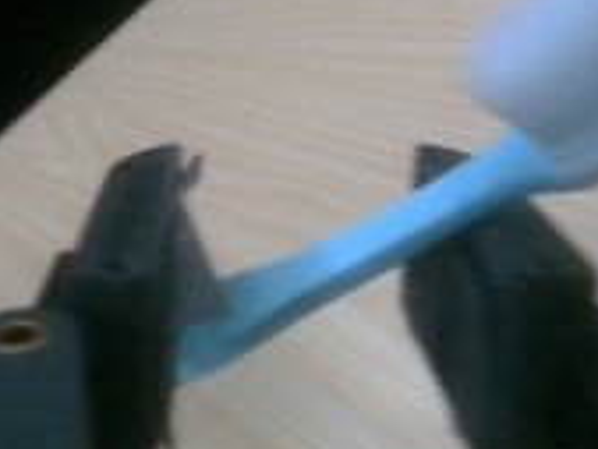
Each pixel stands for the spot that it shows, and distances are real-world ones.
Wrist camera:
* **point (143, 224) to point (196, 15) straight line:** 360 mm
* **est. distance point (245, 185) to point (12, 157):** 167 mm
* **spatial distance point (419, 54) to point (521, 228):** 246 mm
